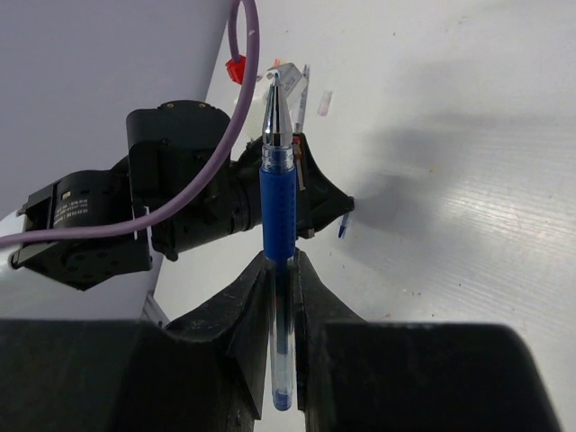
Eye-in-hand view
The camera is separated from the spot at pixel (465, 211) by 31.7 cm.
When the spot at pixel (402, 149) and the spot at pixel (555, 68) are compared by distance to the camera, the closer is the spot at pixel (555, 68).
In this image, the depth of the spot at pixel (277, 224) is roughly 10.8 cm.
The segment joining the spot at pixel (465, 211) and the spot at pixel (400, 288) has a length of 9.7 cm.
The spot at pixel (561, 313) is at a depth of 25.2 cm.
